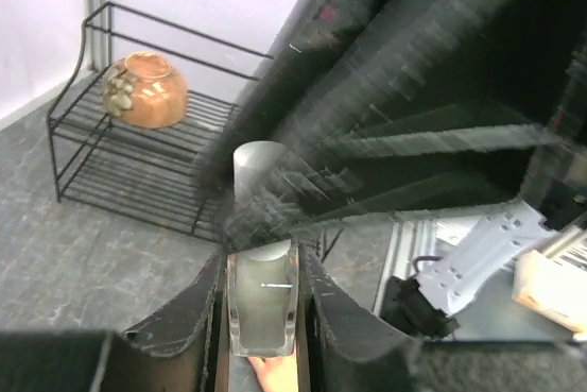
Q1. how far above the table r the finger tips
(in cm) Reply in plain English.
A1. I'd estimate 43.7 cm.

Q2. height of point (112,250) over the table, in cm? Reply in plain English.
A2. Its height is 0.0 cm.

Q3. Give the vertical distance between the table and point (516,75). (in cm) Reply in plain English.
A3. Its height is 52.6 cm.

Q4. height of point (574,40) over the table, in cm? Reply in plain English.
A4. It's 53.5 cm up.

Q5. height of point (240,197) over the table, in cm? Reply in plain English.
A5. It's 47.5 cm up.

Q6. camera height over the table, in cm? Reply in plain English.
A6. It's 55.7 cm up.

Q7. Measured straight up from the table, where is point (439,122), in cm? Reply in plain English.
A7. It's 51.3 cm up.

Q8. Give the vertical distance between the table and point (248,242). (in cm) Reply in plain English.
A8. It's 46.6 cm up.

